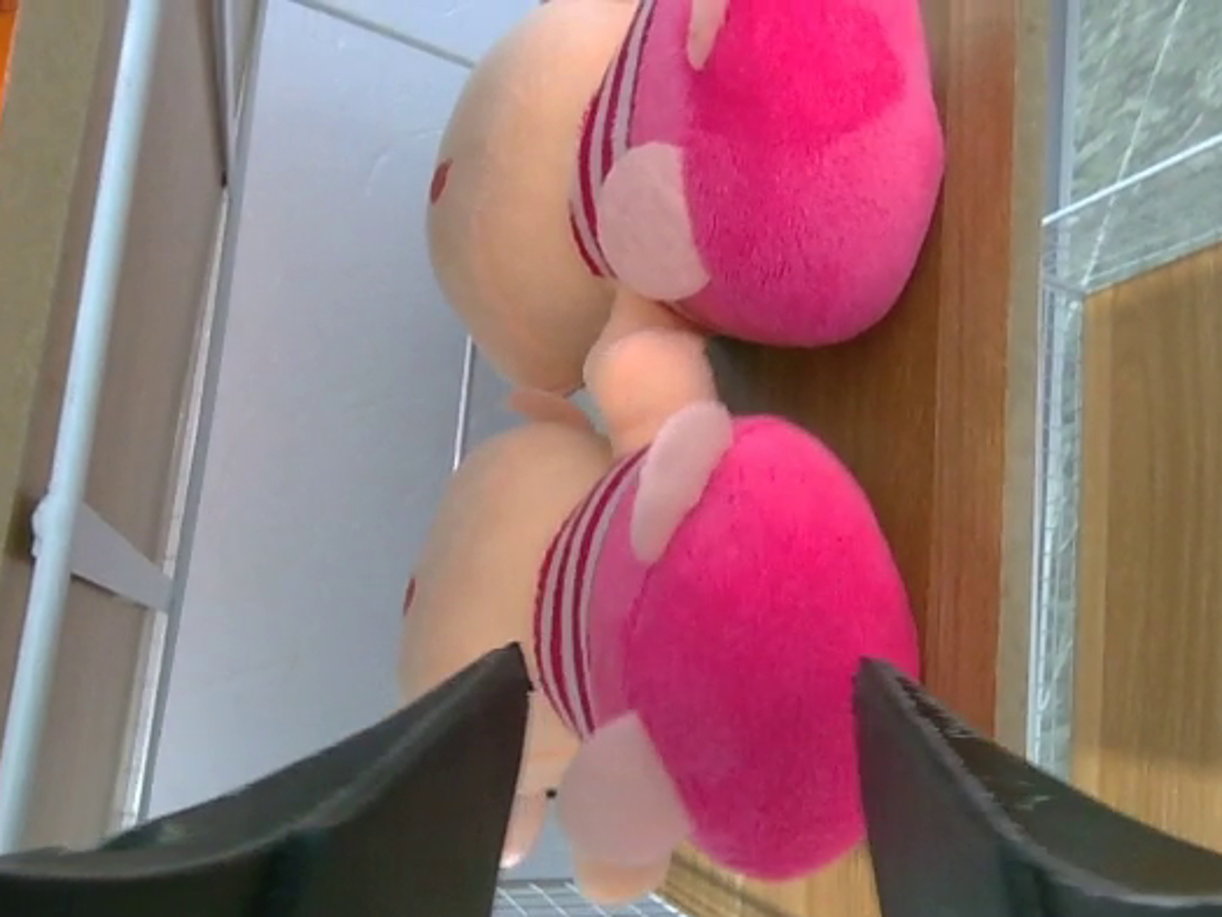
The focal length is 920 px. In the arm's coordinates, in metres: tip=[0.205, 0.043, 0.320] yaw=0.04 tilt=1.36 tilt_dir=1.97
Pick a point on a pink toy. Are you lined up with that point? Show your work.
Pink toy: pixel (759, 180)
Going straight down, the gripper lands at: (991, 704)
Error right in the picture: about 0.004 m
Error up in the picture: about 0.097 m
Picture right, in the arm's axes = (cos(yaw), sin(yaw)) = (cos(0.04), sin(0.04)) = (0.999, 0.040)
Picture up, in the arm's axes = (-sin(yaw), cos(yaw)) = (-0.040, 0.999)
Move = error right * picture right + error up * picture up = 0.004 * (0.999, 0.040) + 0.097 * (-0.040, 0.999) = (0.000, 0.097) m
Goal = tip + move = (0.205, 0.043) + (0.000, 0.097) = (0.205, 0.140) m
Distance to move = sqrt(0.000^2 + 0.097^2) = 0.097 m
Lined up (within 0.02 m)? 0.097 >= 0.02, so no
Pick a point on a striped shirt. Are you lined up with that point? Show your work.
Striped shirt: pixel (572, 619)
Going straight down, the gripper lands at: (991, 704)
Error right in the picture: about -0.038 m
Error up in the picture: about 0.015 m
Picture right, in the arm's axes = (cos(yaw), sin(yaw)) = (cos(0.04), sin(0.04)) = (0.999, 0.040)
Picture up, in the arm's axes = (-sin(yaw), cos(yaw)) = (-0.040, 0.999)
Move = error right * picture right + error up * picture up = -0.038 * (0.999, 0.040) + 0.015 * (-0.040, 0.999) = (-0.039, 0.013) m
Goal = tip + move = (0.205, 0.043) + (-0.039, 0.013) = (0.166, 0.056) m
Distance to move = sqrt((-0.039)^2 + 0.013^2) = 0.041 m
Lined up (within 0.02 m)? 0.041 >= 0.02, so no
